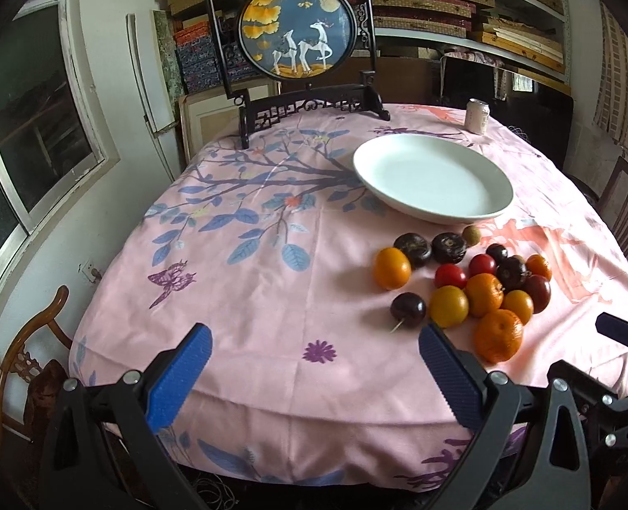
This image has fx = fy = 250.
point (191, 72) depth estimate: 45.9 inches
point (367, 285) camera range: 9.6 inches
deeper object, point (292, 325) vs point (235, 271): point (235, 271)
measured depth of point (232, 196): 15.3 inches
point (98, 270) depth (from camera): 34.1 inches
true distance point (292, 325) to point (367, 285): 3.2 inches
